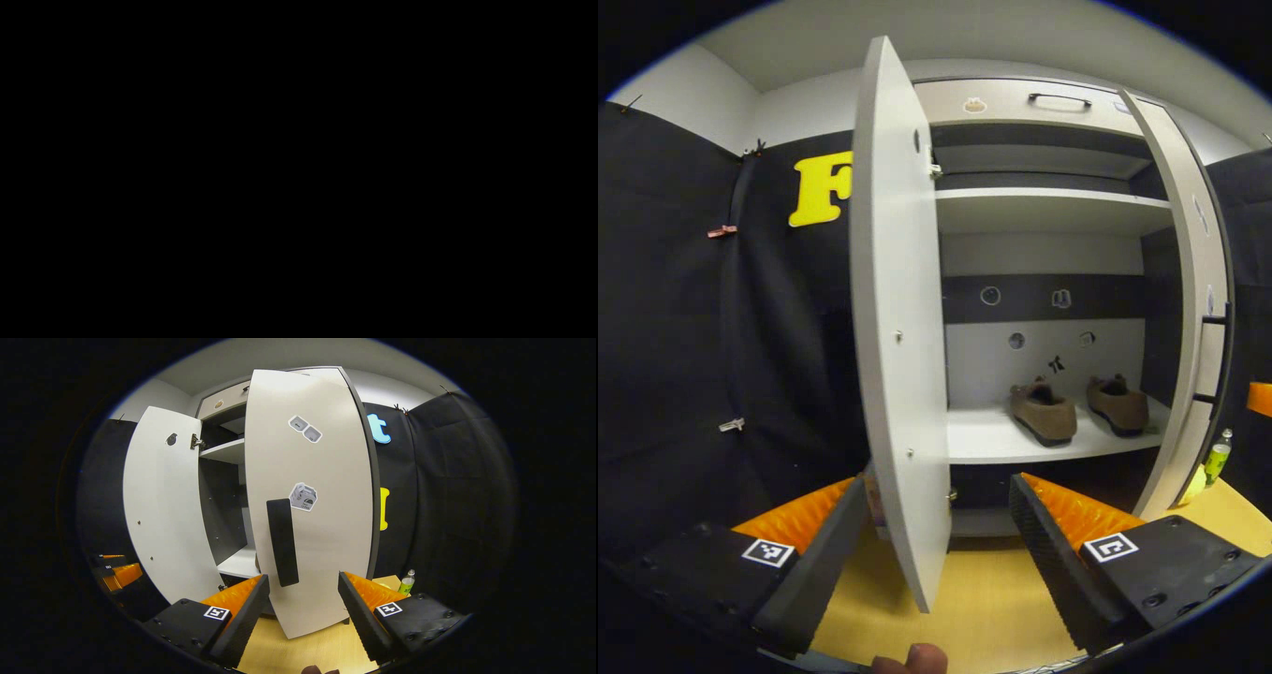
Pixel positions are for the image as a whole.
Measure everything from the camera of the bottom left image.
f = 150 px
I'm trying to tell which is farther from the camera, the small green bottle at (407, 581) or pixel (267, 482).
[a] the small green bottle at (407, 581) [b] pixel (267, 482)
a
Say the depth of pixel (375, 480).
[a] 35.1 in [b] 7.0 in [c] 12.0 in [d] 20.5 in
c
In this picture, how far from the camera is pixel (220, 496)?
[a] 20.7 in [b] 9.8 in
a
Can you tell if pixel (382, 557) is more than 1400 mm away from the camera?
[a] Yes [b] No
b
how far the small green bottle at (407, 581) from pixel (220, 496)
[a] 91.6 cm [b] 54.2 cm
a
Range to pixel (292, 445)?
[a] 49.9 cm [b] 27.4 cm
b
